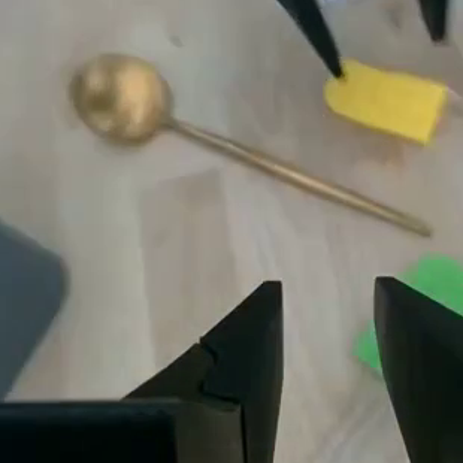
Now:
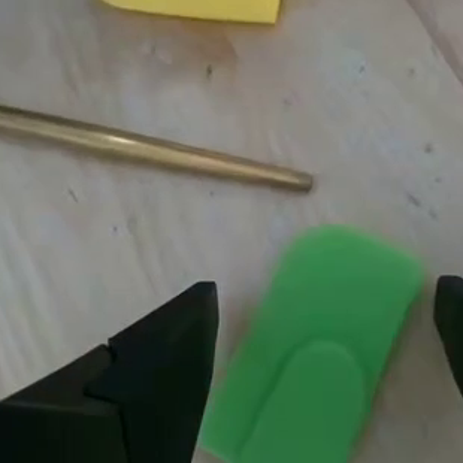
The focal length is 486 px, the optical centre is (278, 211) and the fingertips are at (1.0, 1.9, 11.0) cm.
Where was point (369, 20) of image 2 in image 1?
out of view
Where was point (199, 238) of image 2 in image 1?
[365, 252]
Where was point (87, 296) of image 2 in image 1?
[299, 271]
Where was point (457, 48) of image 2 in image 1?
out of view
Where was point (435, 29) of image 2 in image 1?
out of view
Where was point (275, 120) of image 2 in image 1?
[418, 194]
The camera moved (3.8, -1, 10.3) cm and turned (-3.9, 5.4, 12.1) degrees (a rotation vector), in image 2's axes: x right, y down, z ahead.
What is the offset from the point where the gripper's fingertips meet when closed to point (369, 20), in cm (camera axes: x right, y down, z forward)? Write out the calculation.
In image 1: out of view, so can't triangulate
Depth ~ 12.0 cm
Right of the camera = (x - centre x) * depth / focal length = (369 - 278) * 12.0 / 486 = 2.2 cm
Down from the camera = (y - centre y) * depth / focal length = (20 - 211) * 12.0 / 486 = -4.7 cm
Offset = (right, down, depth) - fingertips = (2.2, -4.7, 12.0) - (1.0, 1.9, 11.0) = (1.2, -6.6, 1.0) cm
Between the fingers? no
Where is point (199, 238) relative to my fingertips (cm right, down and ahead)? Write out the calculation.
In image 1: (365, 252)
Lens distortion: small
Corrected for the turn = (365, 252) rotated by (3.9, -5.4, -12.1) degrees = (322, 205)
Parallax in x = 322 - 199 = 123 px
Pixels from centre = 322 - 278 = 44 px
Depth = (focal length * move right - pixels from centre * move ahead) / parallax = (486 * 3.8 - 44 * 10.3) / 123 = (1846.8 - 453.2) / 123 = 1393.6 / 123 = 11.3 cm
Right of the camera = (x - centre x) * depth / focal length = (199 - 278) * 11.3 / 486 = -1.8 cm
Down from the camera = (y - centre y) * depth / focal length = (238 - 211) * 11.3 / 486 = 0.6 cm
Offset = (right, down, depth) - fingertips = (-1.8, 0.6, 11.3) - (1.0, 1.9, 11.0) = (-2.8, -1.3, 0.3) cm
Between the fingers? maybe
